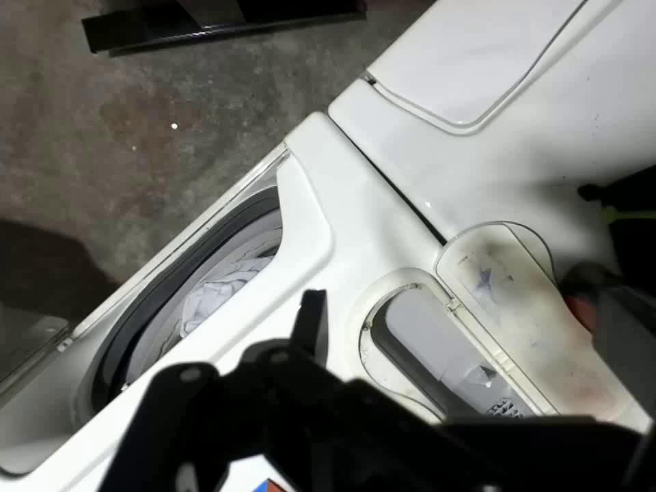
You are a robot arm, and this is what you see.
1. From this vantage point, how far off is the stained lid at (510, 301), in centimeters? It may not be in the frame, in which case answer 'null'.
53.4 cm
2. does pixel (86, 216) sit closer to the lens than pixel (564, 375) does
No
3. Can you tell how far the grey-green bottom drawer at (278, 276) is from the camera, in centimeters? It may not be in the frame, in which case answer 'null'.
null
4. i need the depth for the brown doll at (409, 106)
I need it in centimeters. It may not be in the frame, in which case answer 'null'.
null
